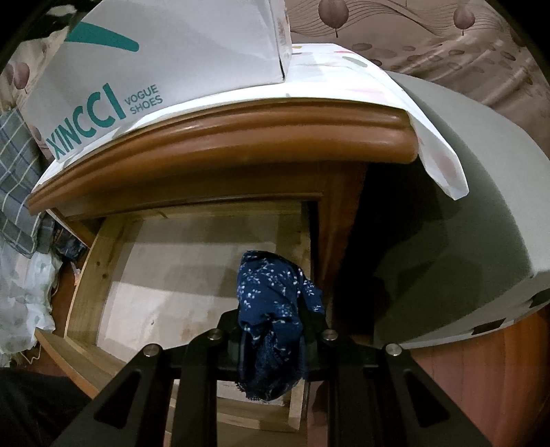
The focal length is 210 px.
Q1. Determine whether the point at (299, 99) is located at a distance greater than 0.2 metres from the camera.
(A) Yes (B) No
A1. (B) No

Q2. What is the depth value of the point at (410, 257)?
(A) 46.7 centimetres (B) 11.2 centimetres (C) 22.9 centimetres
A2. (C) 22.9 centimetres

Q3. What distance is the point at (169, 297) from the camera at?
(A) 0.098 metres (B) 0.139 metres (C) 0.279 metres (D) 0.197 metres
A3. (C) 0.279 metres

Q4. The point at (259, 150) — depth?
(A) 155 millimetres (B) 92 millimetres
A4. (B) 92 millimetres

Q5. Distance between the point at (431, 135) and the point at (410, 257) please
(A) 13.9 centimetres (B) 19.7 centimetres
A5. (B) 19.7 centimetres

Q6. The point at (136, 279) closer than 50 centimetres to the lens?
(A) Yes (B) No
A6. (A) Yes

